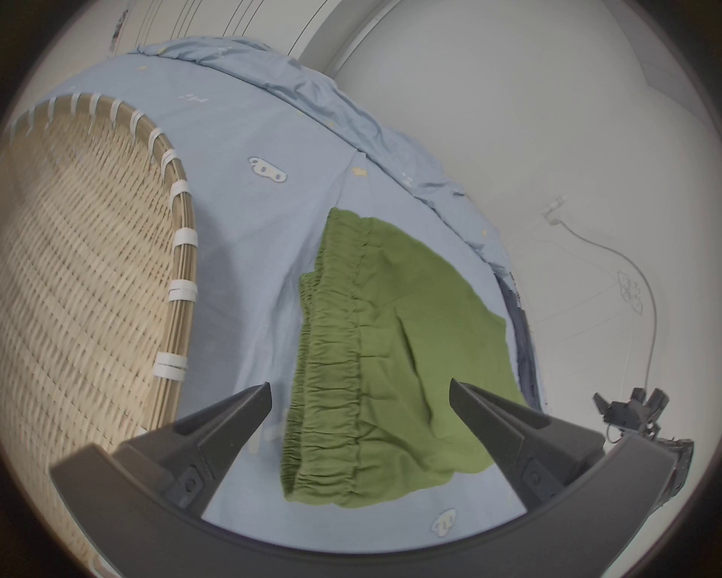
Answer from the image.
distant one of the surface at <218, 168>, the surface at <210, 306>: The surface at <218, 168>.
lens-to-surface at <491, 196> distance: 136.8cm.
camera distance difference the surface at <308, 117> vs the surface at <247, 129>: 13.4cm.
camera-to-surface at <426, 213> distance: 46.4cm.
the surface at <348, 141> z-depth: 38.4cm.
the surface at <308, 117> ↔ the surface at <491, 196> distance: 165.0cm.
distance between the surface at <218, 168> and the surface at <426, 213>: 44.8cm.
